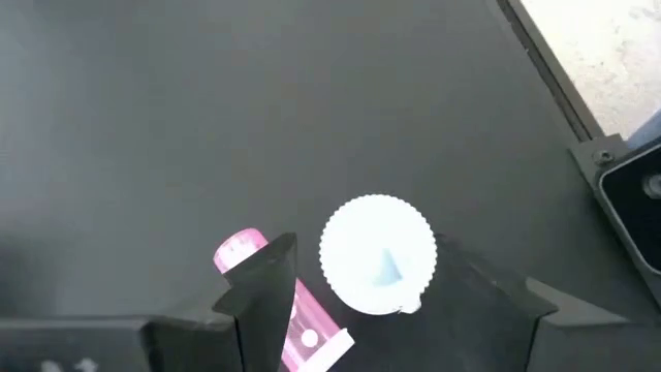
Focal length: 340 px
How far is the pink bottle from where the fingertips are? Roughly is fine. Around 42 mm to the pink bottle.
How far is the broad white cap from where the fingertips are? Roughly is fine. Around 17 mm to the broad white cap.
